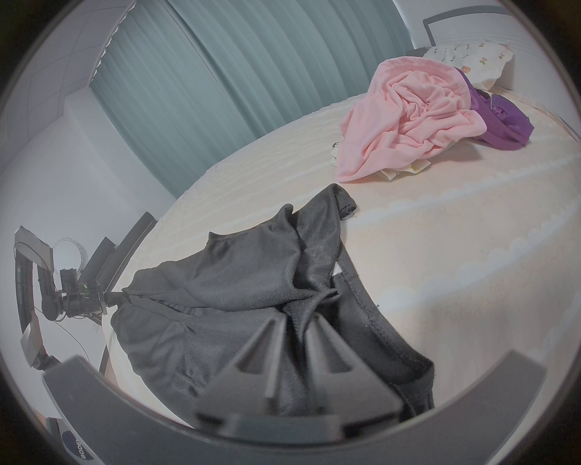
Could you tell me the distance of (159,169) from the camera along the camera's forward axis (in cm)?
169.7

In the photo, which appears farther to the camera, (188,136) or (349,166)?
(188,136)

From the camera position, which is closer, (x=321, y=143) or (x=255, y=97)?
(x=321, y=143)

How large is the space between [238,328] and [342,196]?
0.533 feet

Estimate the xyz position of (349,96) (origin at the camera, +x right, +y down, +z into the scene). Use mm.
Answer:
(484, -1116, 980)

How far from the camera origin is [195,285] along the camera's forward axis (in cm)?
19.4

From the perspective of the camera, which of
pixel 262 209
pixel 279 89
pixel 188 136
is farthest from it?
pixel 188 136

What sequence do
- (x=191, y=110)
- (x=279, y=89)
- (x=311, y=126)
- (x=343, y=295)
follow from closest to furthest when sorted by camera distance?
(x=343, y=295) < (x=311, y=126) < (x=279, y=89) < (x=191, y=110)

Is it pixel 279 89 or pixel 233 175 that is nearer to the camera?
pixel 233 175

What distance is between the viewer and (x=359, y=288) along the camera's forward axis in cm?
10.1

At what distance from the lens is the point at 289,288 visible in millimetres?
118

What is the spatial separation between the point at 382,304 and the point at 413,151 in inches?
6.20

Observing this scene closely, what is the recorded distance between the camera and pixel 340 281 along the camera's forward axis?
0.112 meters

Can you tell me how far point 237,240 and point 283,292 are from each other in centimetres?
11.8

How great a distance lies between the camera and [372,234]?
0.411 feet

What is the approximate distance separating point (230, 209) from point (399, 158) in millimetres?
305

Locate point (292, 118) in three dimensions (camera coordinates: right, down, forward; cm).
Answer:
(1.7, -99.6, 118.8)

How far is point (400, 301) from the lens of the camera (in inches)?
3.28

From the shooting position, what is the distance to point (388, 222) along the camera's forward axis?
0.409 ft

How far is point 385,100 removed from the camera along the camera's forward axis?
0.145m

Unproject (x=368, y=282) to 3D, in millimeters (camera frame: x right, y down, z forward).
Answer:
(56, 36, 102)

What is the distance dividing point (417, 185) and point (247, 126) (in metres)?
1.584

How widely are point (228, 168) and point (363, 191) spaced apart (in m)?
0.758
